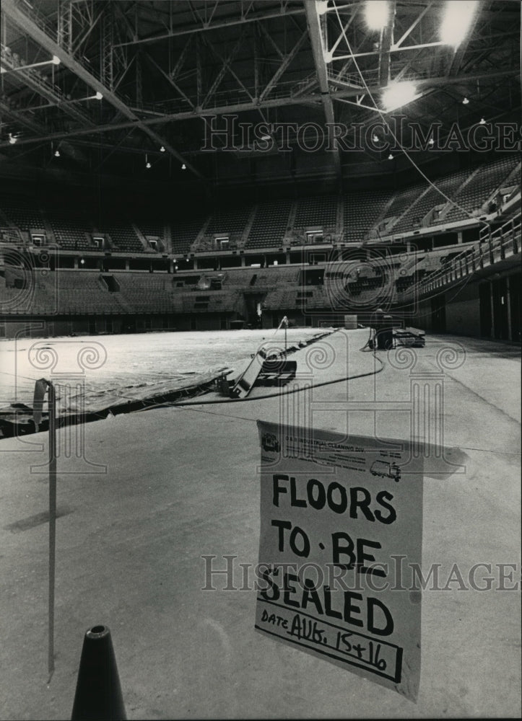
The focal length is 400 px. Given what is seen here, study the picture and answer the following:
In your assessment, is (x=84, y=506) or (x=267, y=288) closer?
(x=84, y=506)

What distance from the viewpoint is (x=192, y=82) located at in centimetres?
2520

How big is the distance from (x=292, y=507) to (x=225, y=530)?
0.83 meters

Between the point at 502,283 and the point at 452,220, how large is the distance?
28.4m

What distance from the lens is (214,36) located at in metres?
21.6

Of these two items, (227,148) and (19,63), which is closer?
(19,63)

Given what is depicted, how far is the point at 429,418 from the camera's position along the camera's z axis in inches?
103

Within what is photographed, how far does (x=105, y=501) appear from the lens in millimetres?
2119

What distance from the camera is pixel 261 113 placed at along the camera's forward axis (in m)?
24.7

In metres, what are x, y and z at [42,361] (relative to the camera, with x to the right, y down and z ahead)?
(-4.59, 0.02, 8.46)

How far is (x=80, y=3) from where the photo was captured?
16.9 m

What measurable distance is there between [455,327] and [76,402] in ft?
11.6

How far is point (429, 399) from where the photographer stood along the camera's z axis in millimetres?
3145

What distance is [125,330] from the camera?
29469mm

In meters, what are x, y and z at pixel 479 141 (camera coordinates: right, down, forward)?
(13.76, -13.83, 25.47)

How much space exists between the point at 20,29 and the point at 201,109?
8.88 metres

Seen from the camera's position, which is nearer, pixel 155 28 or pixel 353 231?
pixel 155 28

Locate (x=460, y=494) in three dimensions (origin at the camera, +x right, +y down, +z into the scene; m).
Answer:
(0.93, 0.62, 1.87)

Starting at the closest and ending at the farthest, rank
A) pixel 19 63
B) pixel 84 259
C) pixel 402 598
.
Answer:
pixel 402 598
pixel 19 63
pixel 84 259

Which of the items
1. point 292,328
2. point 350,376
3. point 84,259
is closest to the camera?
point 350,376

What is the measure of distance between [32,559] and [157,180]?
38902mm

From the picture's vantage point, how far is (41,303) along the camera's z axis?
26.6 meters

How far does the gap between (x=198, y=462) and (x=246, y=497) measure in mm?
632
